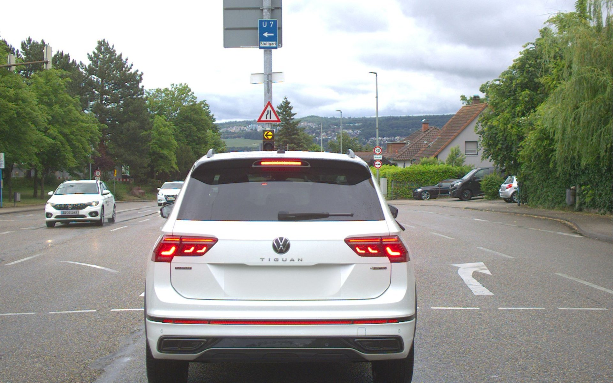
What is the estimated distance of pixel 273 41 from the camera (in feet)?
120

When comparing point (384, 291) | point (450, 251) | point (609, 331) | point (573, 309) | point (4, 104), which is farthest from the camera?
point (4, 104)

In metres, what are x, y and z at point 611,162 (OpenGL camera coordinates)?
(10.81, 0.87, -38.54)

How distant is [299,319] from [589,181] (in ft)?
119

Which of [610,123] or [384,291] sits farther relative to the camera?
[610,123]

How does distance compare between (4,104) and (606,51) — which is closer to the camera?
(606,51)

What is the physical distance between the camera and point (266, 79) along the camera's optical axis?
37.0 m

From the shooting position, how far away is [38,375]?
27.2 ft

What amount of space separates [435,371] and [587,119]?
94.2ft

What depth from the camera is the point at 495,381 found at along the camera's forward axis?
8.05 metres

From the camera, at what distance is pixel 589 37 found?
3617cm

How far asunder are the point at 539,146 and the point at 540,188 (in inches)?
209

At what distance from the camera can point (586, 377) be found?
8239 millimetres

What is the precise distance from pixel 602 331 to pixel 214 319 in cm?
537

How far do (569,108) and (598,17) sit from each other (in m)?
8.50

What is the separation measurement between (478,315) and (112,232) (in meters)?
19.0

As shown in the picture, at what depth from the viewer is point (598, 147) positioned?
34232 mm

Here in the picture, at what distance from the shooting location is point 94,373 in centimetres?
835

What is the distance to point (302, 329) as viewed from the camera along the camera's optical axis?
21.8 ft

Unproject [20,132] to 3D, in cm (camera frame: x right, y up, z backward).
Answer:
(-1747, 336, -6729)

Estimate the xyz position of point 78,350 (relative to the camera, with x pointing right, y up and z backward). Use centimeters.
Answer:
(-193, -138, -934)

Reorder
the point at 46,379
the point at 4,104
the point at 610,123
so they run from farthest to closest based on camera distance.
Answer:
1. the point at 4,104
2. the point at 610,123
3. the point at 46,379

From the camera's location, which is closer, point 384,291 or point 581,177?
point 384,291
